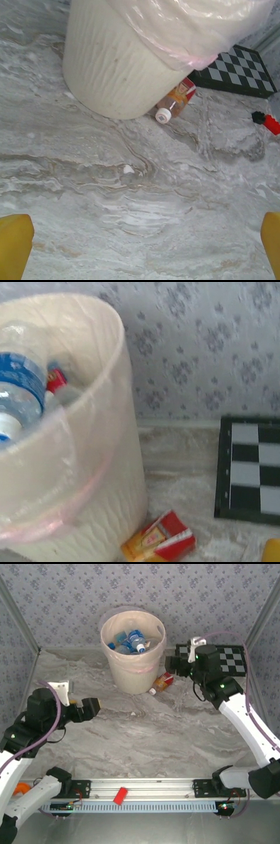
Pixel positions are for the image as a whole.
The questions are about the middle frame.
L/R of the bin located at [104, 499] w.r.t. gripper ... left
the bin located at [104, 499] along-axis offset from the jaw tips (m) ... 0.160
